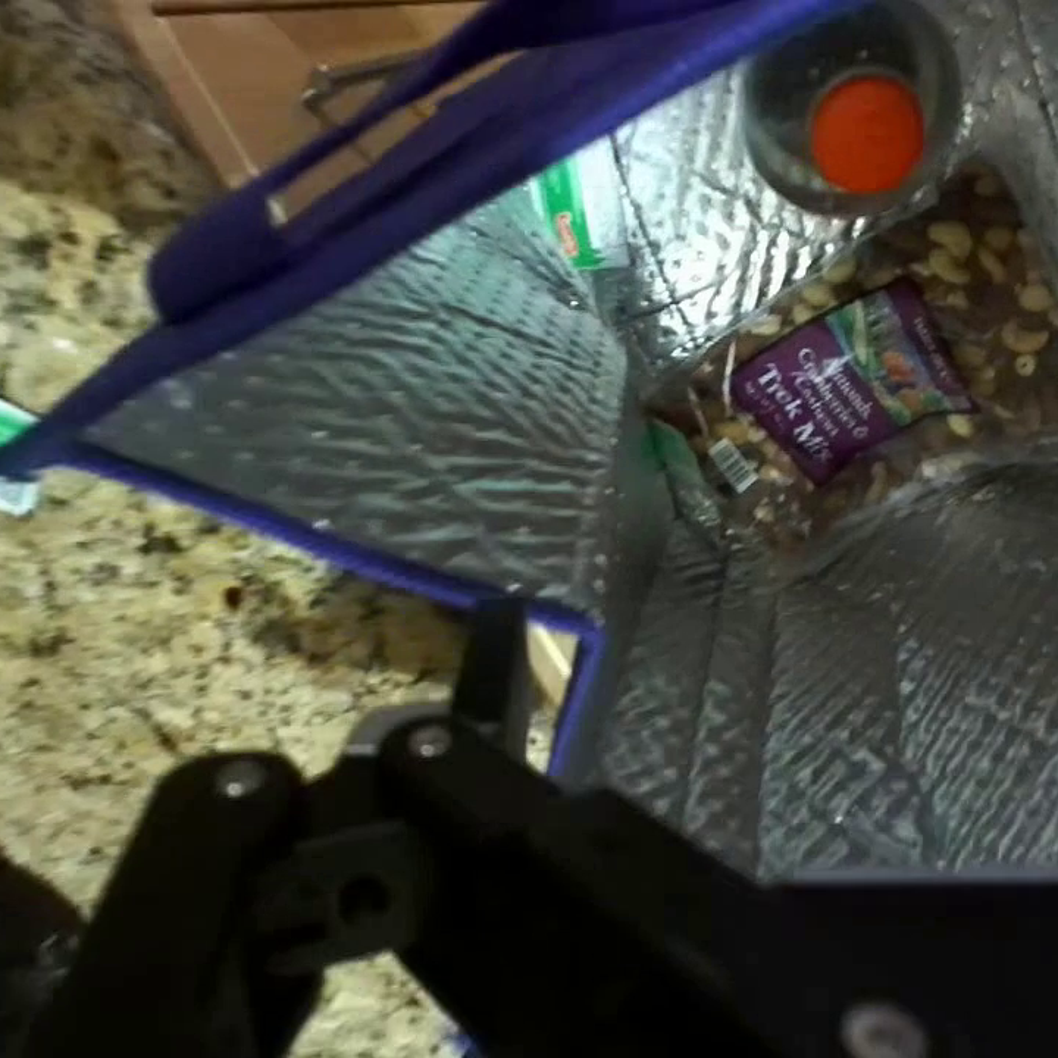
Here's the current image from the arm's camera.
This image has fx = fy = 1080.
<question>Measured side to side, is the red cap larger than 9cm? Answer in JSON.</question>
<answer>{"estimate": false}</answer>
